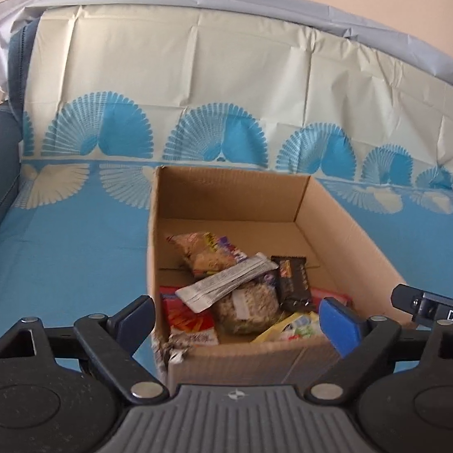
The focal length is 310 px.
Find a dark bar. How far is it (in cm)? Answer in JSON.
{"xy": [293, 281], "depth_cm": 41.7}
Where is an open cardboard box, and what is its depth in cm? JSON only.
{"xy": [342, 219], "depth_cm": 45.4}
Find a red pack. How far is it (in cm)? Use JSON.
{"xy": [186, 318], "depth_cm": 34.1}
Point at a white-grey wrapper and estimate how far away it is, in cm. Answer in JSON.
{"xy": [225, 285], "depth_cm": 37.0}
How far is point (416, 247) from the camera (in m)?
0.657
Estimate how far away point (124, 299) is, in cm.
40.0
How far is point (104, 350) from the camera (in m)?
0.073
